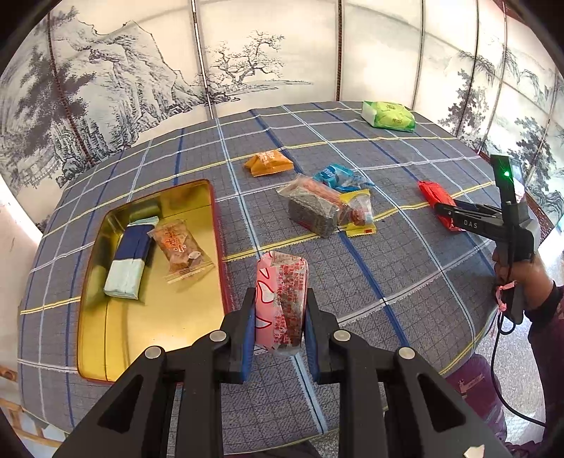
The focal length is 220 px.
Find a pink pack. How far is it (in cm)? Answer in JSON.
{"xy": [281, 272], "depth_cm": 9.7}
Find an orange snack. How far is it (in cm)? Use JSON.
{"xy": [267, 162], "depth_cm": 32.4}
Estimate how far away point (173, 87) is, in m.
0.520
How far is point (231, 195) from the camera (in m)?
0.319
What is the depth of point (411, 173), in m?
0.347
